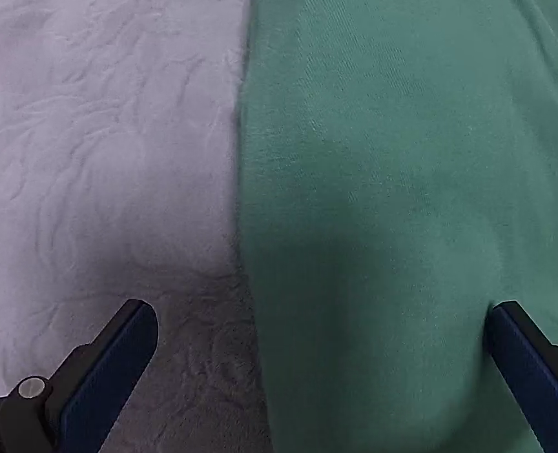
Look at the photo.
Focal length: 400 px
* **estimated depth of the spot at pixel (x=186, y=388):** 12.6 cm
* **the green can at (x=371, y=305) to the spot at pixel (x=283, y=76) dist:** no green can in view
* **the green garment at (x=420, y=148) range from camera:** 9.4 cm
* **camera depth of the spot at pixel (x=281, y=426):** 11.3 cm
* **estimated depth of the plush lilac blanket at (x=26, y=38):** 11.1 cm
